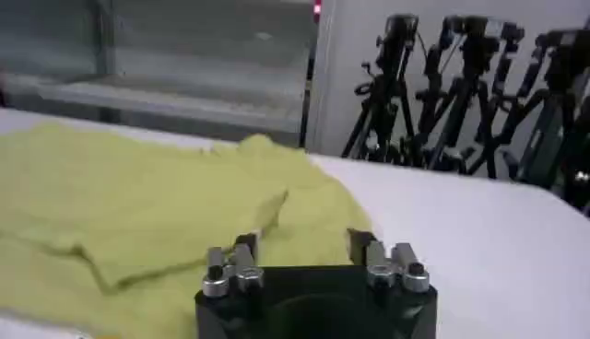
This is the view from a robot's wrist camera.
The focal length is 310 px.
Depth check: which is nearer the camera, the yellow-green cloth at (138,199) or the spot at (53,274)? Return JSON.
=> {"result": "spot at (53,274)"}
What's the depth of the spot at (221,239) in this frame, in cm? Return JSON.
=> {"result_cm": 26.8}
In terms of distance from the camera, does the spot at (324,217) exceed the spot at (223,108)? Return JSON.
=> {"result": false}
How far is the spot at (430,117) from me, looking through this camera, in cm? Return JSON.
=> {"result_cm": 100.3}
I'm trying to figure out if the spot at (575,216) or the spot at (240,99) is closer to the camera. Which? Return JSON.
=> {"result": "spot at (575,216)"}
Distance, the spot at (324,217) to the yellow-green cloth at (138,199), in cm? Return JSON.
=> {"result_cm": 19.6}
